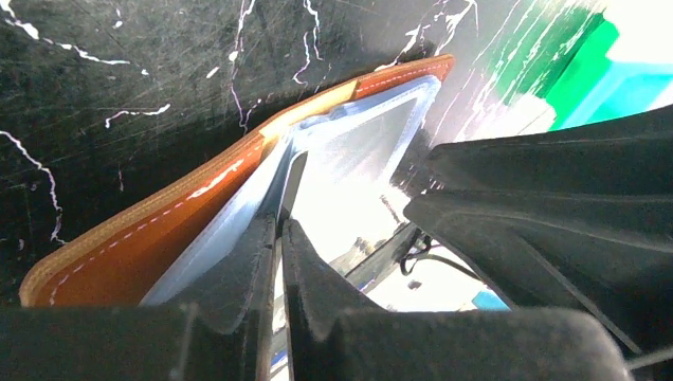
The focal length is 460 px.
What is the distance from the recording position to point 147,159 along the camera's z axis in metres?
0.090

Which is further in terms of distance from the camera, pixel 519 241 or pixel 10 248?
pixel 519 241

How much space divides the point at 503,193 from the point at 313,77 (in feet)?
0.257

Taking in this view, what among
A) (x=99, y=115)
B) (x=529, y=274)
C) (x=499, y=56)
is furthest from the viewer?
(x=499, y=56)

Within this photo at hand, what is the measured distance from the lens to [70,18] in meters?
0.058

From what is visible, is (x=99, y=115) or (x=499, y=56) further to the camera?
(x=499, y=56)

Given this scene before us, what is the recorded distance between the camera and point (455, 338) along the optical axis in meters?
0.034

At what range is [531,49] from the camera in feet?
0.954

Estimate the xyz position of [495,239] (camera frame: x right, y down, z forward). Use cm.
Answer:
(5.4, 1.7, 16.5)

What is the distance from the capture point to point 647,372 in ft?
0.514

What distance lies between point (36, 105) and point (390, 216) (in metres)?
0.277

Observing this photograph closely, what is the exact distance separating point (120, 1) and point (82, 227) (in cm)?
4.9

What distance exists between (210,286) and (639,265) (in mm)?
128

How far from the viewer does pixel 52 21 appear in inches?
2.21

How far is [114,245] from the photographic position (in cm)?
8.8

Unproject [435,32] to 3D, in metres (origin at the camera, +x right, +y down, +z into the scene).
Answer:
(0.033, -0.054, 0.159)

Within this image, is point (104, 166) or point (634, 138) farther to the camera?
point (634, 138)

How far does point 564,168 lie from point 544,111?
38.8cm

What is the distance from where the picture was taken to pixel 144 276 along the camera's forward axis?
0.331 feet

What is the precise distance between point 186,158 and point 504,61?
8.42 inches

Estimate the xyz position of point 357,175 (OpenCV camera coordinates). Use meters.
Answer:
(0.007, -0.006, 0.172)

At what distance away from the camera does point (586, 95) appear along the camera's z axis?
0.440 meters

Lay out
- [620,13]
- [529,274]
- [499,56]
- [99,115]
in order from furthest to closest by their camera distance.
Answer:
1. [620,13]
2. [499,56]
3. [529,274]
4. [99,115]
